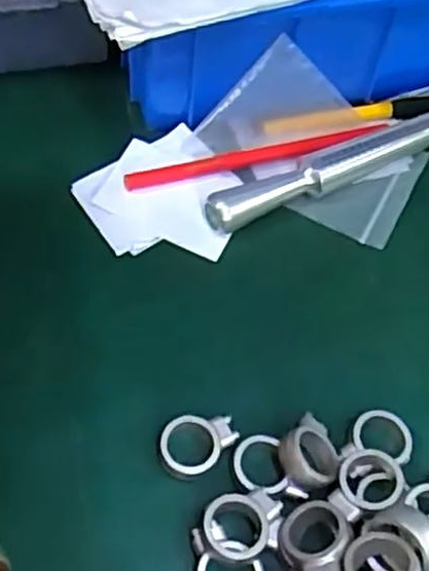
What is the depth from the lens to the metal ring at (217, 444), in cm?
30.3
